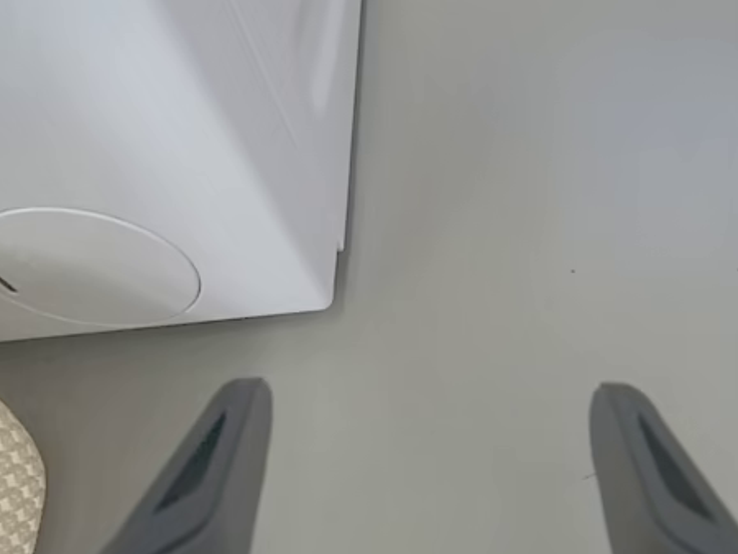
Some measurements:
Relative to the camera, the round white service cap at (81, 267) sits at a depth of 39.2 centimetres.
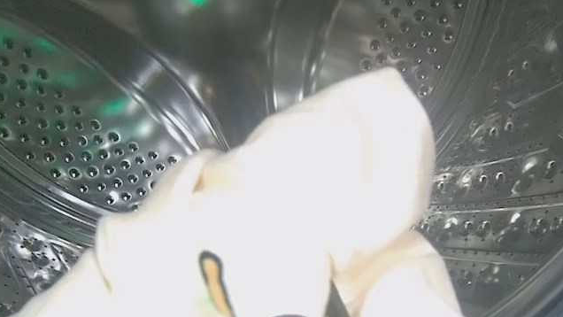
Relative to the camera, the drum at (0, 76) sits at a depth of 38.6 centimetres.
